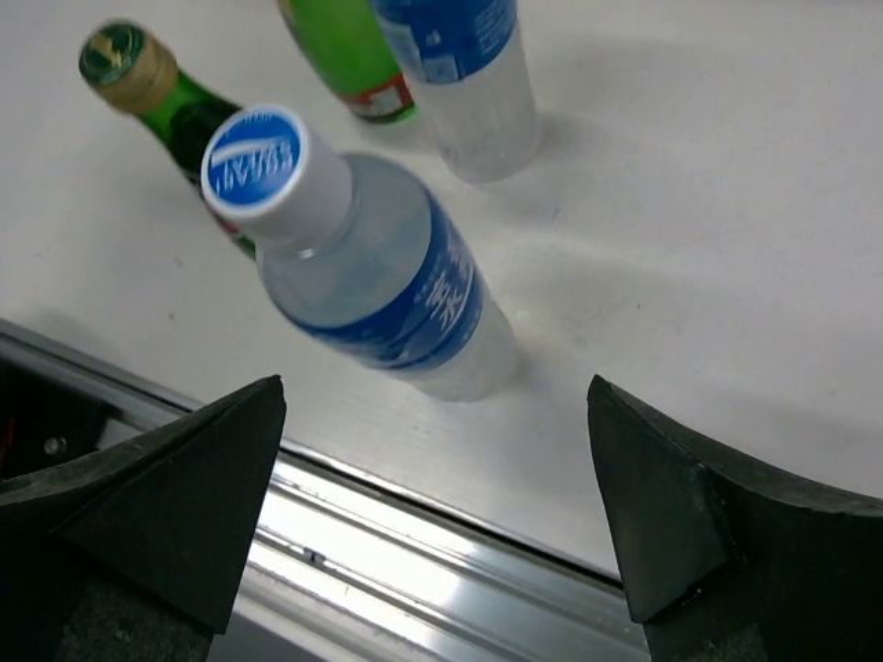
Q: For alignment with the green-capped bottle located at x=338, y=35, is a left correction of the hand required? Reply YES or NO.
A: YES
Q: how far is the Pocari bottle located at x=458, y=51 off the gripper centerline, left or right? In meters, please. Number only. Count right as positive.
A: +0.007
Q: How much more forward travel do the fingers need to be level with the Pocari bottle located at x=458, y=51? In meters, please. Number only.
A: 0.160
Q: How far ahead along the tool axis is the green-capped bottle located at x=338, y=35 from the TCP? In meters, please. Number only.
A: 0.222
